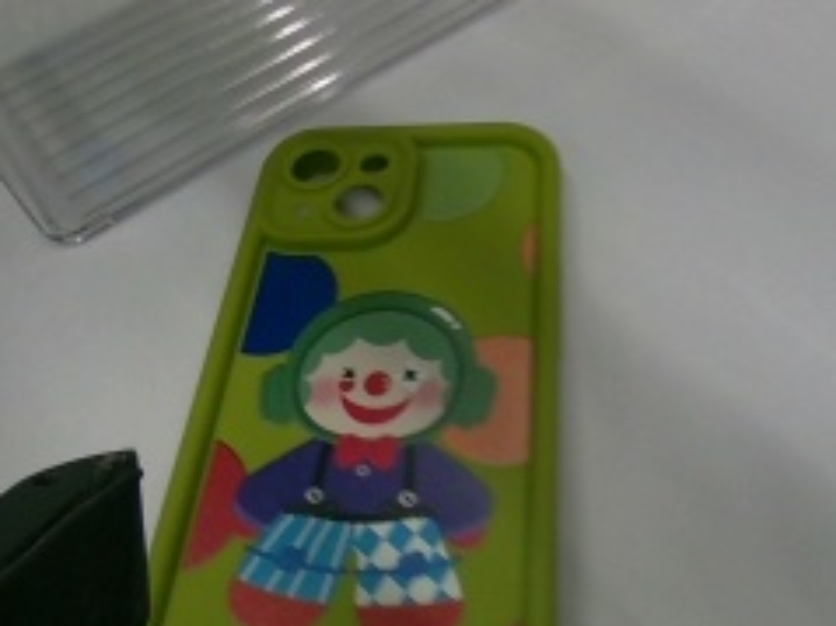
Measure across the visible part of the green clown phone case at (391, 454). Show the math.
Physical size ~ 7.4 cm
Edge pixels: (179, 452), (553, 457)
Size in pixels = sqrt((553 - 179)**2 + (457 - 452)**2) = 374 px
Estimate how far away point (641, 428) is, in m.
0.158
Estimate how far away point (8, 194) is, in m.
0.220
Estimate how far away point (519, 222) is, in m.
0.177
